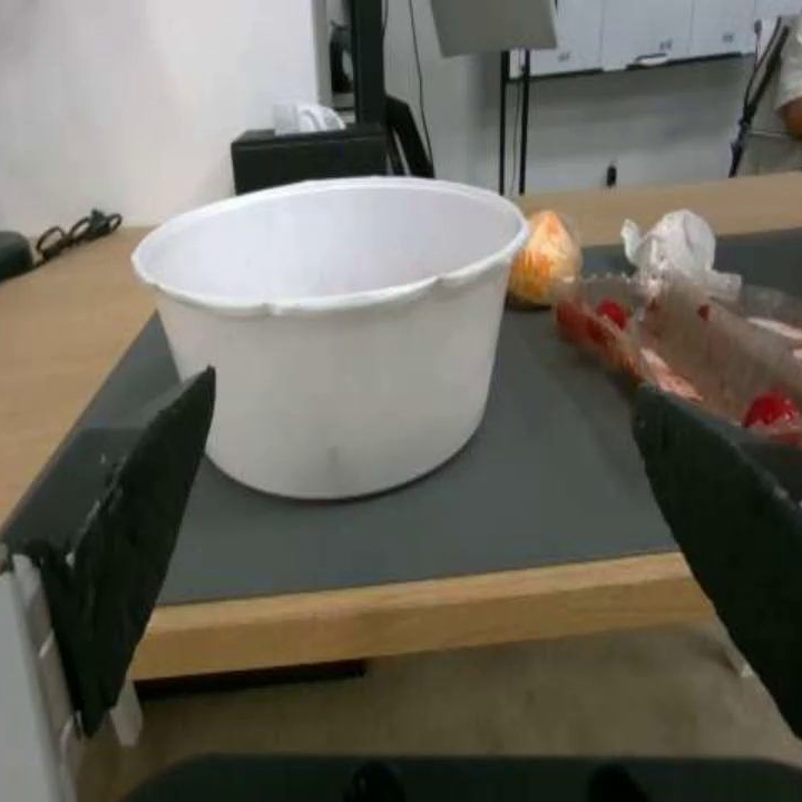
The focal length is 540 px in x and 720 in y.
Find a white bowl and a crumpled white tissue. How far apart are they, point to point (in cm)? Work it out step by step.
White bowl: at (334, 335), depth ~ 24.6 cm
Crumpled white tissue: at (675, 247), depth ~ 48.2 cm
Gap in the image plane ~ 29.7 cm
Depth gap = 48.2 - 24.6 = 23.6 cm
Straight-line distance = sqrt(gap in the image plane**2 + depth gap**2) = sqrt(29.7**2 + 23.6**2) = 37.9 cm
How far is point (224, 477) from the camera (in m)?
0.32
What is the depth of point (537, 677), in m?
1.16
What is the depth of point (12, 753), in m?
0.06
